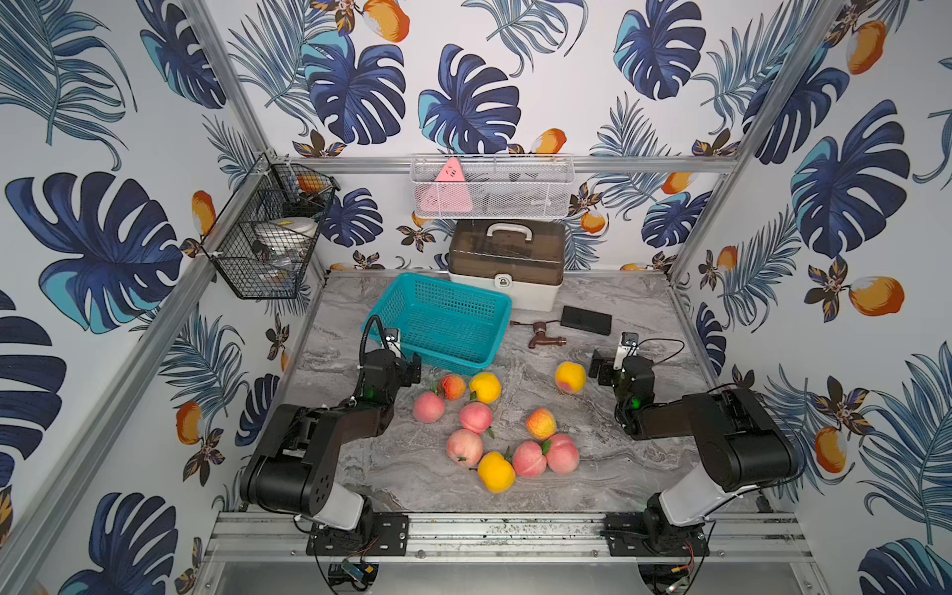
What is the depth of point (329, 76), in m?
0.81
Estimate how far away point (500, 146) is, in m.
0.94
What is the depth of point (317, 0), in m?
0.71
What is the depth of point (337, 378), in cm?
100.0
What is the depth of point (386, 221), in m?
1.13
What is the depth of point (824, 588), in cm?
71.2
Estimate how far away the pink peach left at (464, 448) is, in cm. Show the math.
True size ~ 8.6 cm
Edge pixels: (464, 429), (464, 468)
Size in pixels = 468 - 429 = 39 px
Focal length ~ 370 px
Distance = focal length * true size / size in pixels = 370 * 8.6 / 39 = 81.6 cm
